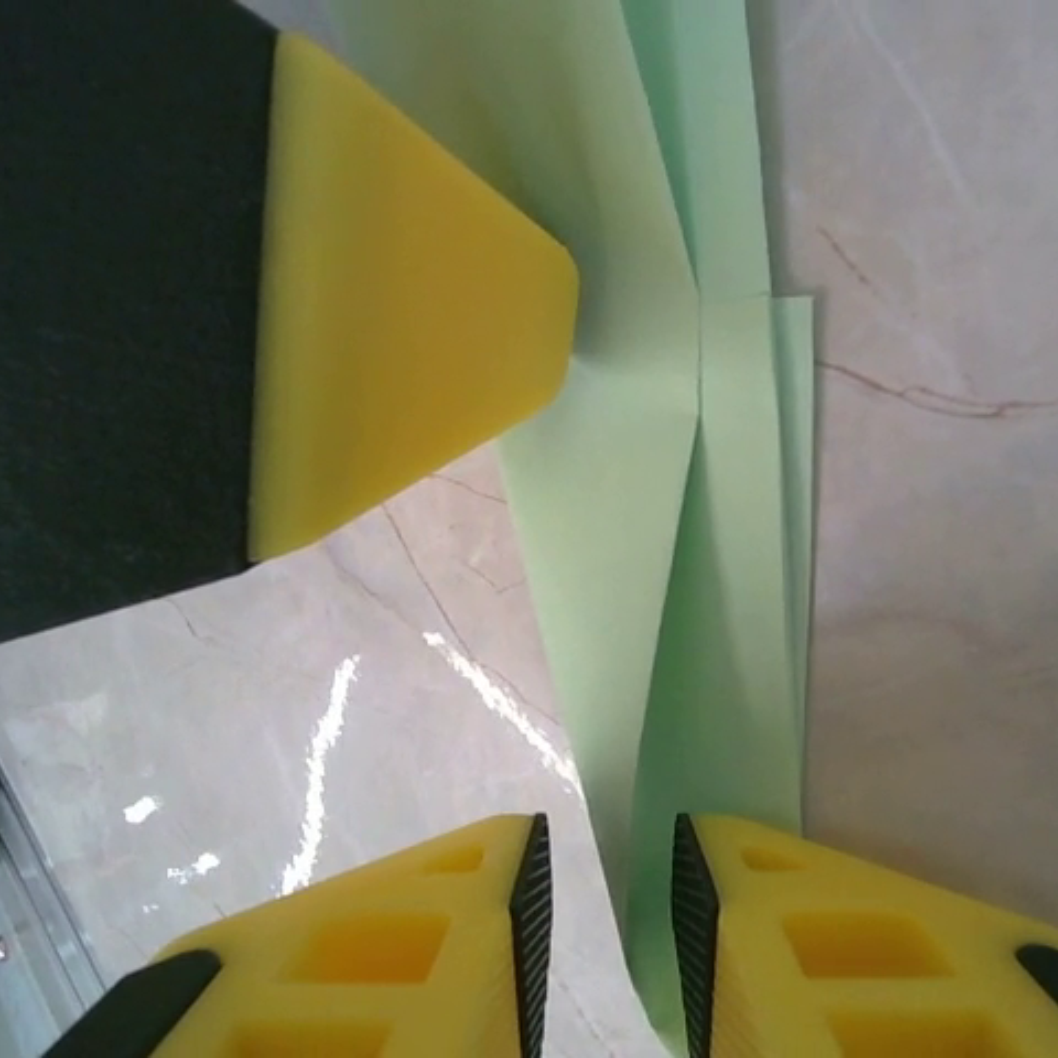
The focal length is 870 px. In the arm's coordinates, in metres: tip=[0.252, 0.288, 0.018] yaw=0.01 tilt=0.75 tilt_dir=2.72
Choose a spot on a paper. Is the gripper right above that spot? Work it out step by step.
Paper: at (660, 490)
Going straight down, the gripper lands at: (654, 831)
Offset right in the image ≈ 0.001 m
Offset up in the image ≈ 0.039 m
Image right, in the arm's axes = (cos(yaw), sin(yaw)) = (cos(0.01), sin(0.01)) = (1.000, 0.010)
Image up, in the arm's axes = (-sin(yaw), cos(yaw)) = (-0.010, 1.000)
Move = offset right × image right + offset up × image up = 0.001 × (1.000, 0.010) + 0.039 × (-0.010, 1.000) = (0.001, 0.039) m
Goal = tip + move = (0.252, 0.288) + (0.001, 0.039) = (0.253, 0.327) m
Distance to move = √(0.001² + 0.039²) = 0.039 m
Lined up (within 0.02 m)? 0.039 ≥ 0.02, so no
